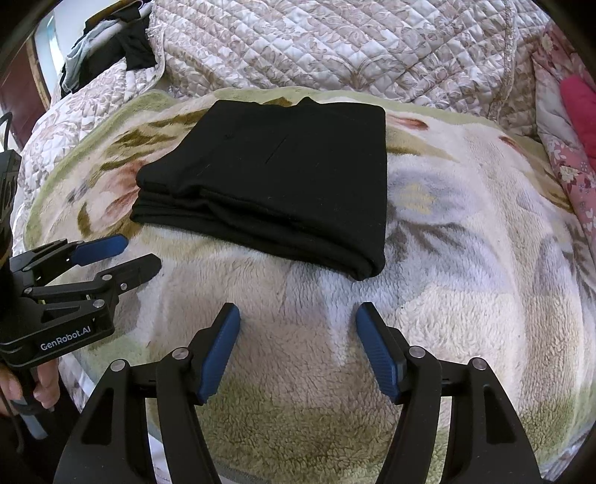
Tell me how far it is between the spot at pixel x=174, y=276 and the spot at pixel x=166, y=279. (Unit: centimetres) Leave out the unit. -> 0.7
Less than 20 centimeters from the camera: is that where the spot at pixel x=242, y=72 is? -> No
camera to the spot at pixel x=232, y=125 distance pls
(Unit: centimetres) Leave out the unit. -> 20.5
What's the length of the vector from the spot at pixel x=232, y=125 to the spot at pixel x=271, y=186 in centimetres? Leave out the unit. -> 12.8
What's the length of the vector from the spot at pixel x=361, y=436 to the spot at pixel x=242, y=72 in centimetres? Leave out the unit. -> 55.9
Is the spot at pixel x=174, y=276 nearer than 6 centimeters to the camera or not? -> No
